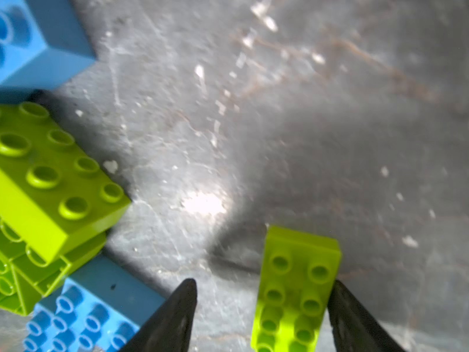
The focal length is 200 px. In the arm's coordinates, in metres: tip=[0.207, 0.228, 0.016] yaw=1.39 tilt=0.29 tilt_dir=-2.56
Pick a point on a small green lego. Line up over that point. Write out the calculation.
Small green lego: pixel (297, 289)
Going straight down, the gripper lands at: (261, 288)
Error right in the picture ≈ 0.018 m
Error up in the picture ≈ 0.007 m
Picture right, in the arm's axes = (cos(yaw), sin(yaw)) = (cos(1.39), sin(1.39)) = (0.180, 0.984)
Picture up, in the arm's axes = (-sin(yaw), cos(yaw)) = (-0.984, 0.180)
Move = error right × picture right + error up × picture up = 0.018 × (0.180, 0.984) + 0.007 × (-0.984, 0.180) = (-0.004, 0.019) m
Target = tip + move = (0.207, 0.228) + (-0.004, 0.019) = (0.203, 0.247) m
Distance to move = √((-0.004)² + 0.019²) = 0.019 m
Lined up before the move (within 0.02 m)? 0.019 < 0.02, so yes
